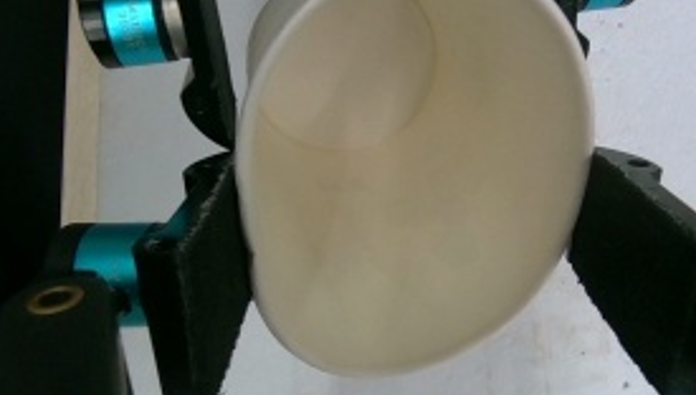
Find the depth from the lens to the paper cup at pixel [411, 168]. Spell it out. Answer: Thirteen centimetres.
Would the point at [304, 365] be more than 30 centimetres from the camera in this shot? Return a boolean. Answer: False
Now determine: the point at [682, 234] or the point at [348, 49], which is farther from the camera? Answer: The point at [348, 49].
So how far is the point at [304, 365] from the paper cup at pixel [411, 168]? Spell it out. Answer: Ten centimetres.
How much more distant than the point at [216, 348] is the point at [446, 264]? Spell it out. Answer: Three centimetres.
